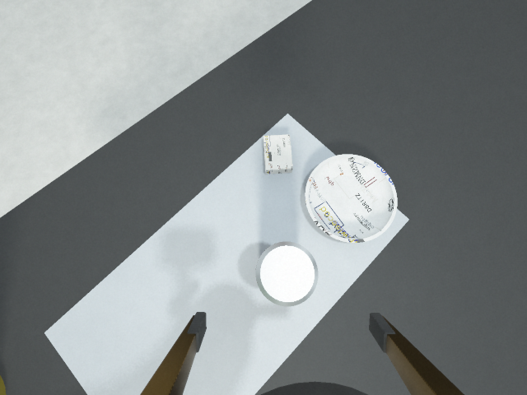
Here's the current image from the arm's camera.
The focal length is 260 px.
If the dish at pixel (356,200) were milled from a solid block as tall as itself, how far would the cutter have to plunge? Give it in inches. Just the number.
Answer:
0.9
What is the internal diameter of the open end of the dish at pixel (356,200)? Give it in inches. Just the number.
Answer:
4.5
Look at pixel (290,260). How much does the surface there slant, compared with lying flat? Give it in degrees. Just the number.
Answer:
0
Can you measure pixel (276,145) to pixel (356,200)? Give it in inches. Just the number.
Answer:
5.4
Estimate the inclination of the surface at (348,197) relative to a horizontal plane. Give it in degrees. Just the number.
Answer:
0
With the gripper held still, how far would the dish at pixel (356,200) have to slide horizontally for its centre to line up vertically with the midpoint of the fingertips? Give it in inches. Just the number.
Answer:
6.1
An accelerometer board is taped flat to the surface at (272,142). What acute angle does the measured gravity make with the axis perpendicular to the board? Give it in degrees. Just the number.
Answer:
0
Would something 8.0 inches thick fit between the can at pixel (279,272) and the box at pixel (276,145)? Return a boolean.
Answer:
False
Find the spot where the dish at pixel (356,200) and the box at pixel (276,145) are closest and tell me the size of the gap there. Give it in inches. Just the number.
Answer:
1.0
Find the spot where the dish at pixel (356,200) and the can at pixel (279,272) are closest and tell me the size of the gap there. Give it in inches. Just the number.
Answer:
1.9
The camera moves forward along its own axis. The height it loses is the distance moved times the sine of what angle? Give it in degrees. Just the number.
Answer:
76
